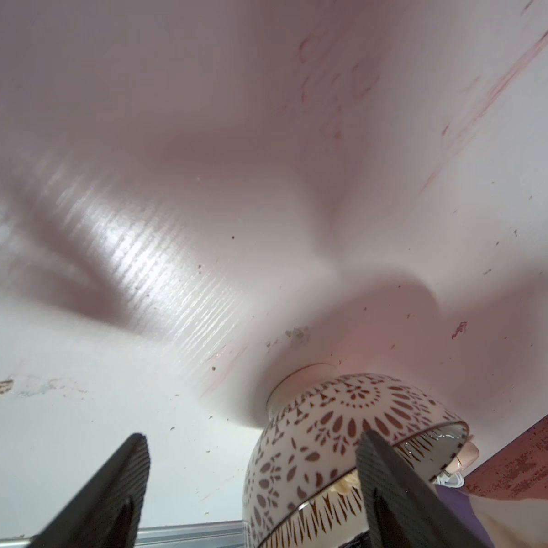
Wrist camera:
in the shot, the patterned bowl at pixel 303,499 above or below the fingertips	Below.
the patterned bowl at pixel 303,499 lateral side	Right.
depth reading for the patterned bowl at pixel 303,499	10.6cm.
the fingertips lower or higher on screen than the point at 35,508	Higher.
